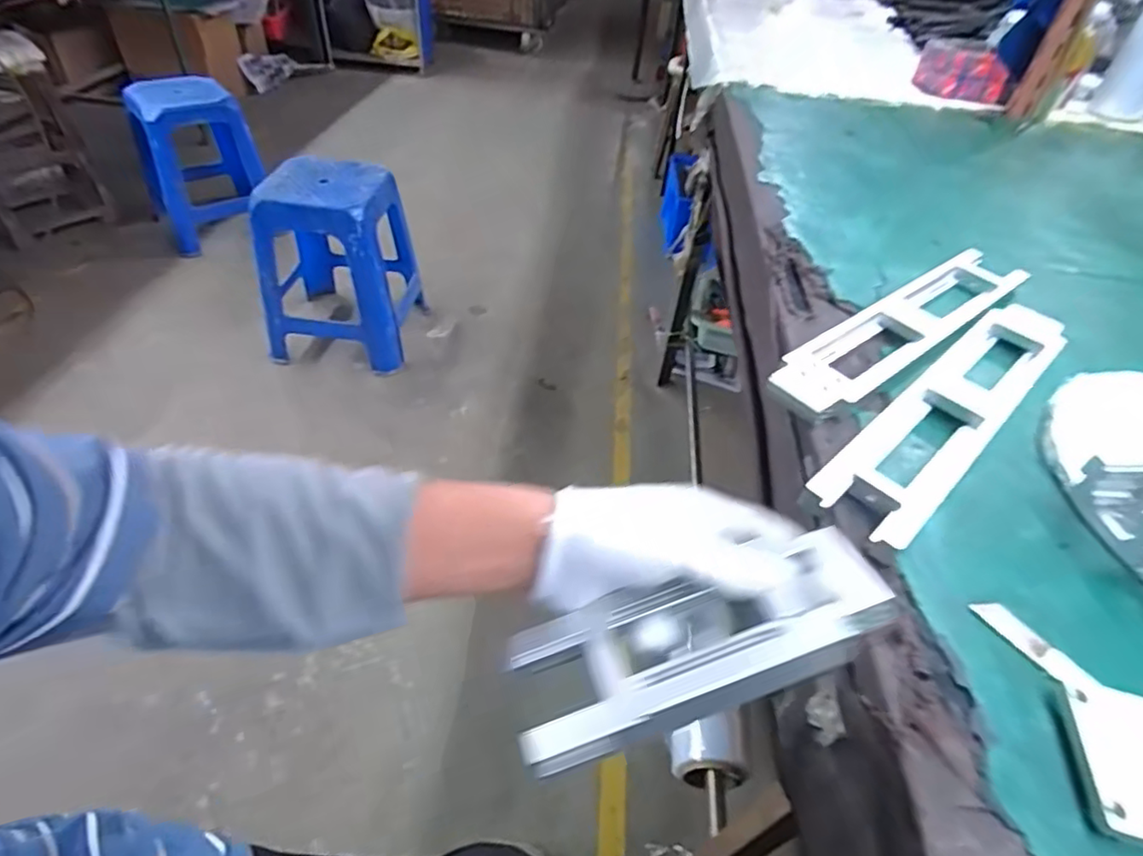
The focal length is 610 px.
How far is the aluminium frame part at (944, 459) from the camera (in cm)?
54.6
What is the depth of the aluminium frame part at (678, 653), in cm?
31.5
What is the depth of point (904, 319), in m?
0.614
